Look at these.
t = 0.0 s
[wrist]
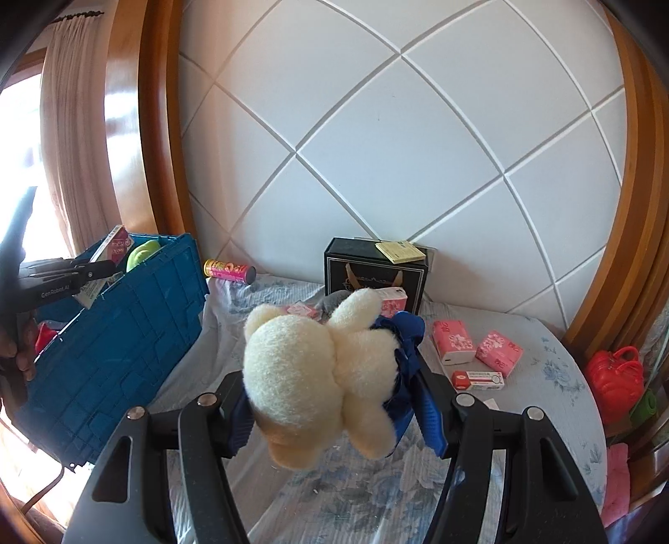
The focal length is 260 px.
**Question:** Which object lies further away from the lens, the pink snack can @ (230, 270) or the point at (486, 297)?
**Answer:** the pink snack can @ (230, 270)

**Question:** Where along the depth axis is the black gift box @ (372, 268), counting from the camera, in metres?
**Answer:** 0.675 m

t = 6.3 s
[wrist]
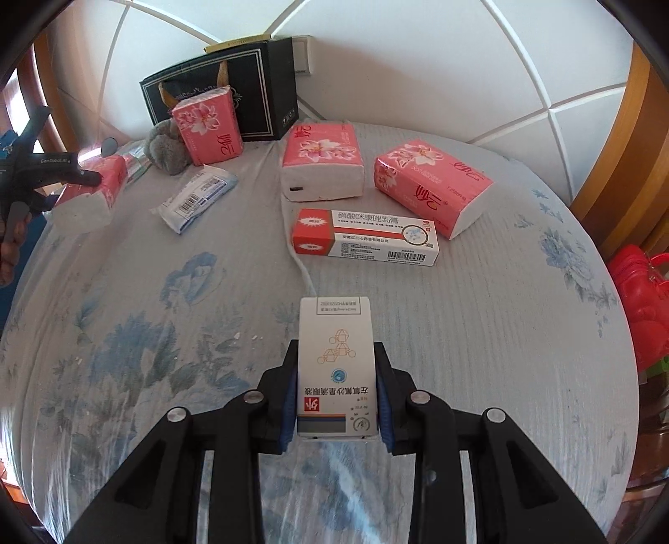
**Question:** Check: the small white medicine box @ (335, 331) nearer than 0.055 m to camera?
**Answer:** no

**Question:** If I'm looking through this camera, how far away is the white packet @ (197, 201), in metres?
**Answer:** 0.280 m

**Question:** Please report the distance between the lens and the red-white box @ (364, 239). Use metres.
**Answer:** 0.228 m

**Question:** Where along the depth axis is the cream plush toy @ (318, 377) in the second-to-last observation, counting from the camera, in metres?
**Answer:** 0.083 m

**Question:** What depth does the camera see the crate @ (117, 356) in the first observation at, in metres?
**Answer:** 0.339 m

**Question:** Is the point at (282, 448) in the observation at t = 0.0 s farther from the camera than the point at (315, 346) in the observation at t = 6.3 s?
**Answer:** no

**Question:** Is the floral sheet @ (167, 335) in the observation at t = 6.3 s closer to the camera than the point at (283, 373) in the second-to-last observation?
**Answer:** no

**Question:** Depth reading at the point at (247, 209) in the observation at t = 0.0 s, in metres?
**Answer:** 0.845 m

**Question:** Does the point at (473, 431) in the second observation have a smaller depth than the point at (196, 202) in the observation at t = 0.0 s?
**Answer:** yes

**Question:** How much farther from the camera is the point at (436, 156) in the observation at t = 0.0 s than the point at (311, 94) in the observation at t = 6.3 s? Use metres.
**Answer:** 0.187 m

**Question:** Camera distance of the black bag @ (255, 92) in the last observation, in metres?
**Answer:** 0.308 m

